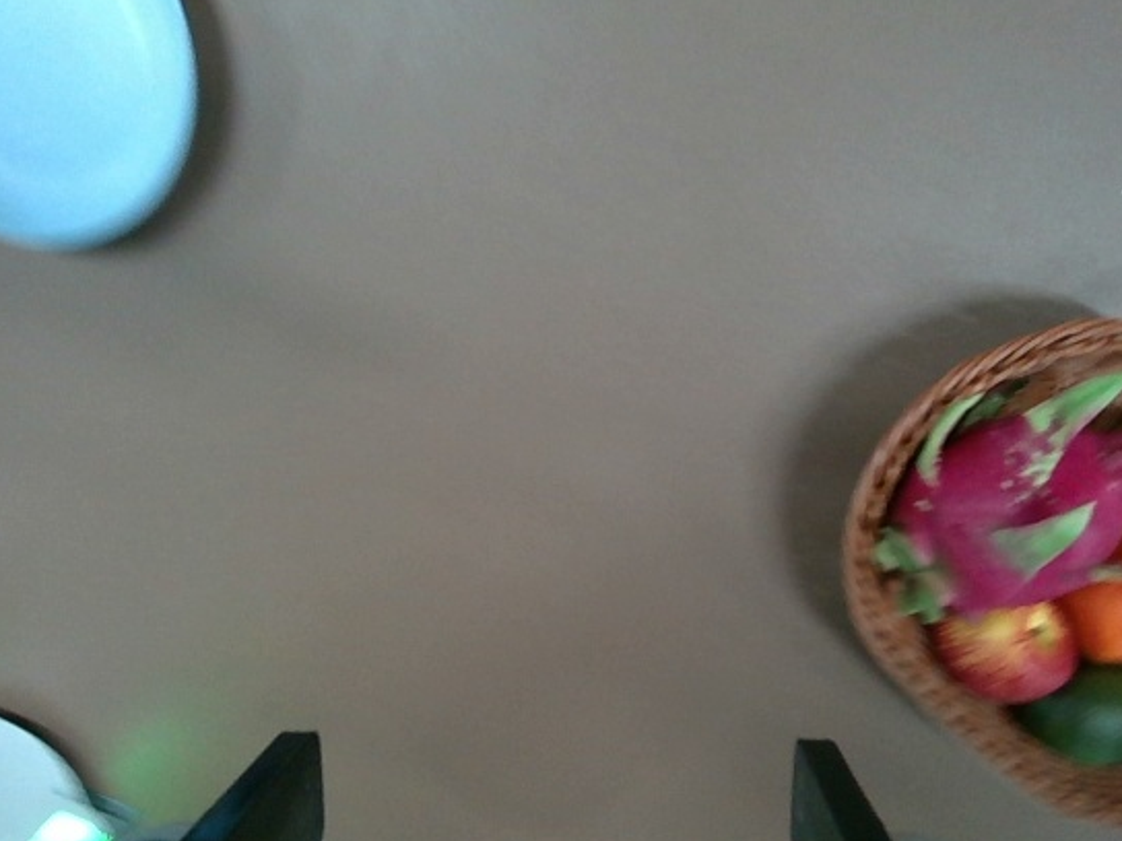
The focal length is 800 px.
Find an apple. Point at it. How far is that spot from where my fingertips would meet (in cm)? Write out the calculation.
Where the fingertips would meet: at (558, 784), depth ~ 16.4 cm
Apple: at (1005, 652), depth ~ 43.5 cm
Ahead = object depth - fingertip depth = 43.5 - 16.4 = 27.1 cm
Right of the fingertips ~ 22.7 cm
Down from the fingertips ~ 3.1 cm
Straight-line distance = sqrt(ahead**2 + right**2 + down**2) = sqrt(27.1**2 + 22.7**2 + 3.1**2) = 35.5 cm
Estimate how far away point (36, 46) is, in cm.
42.9
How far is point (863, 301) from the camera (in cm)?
45.8
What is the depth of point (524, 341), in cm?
47.7
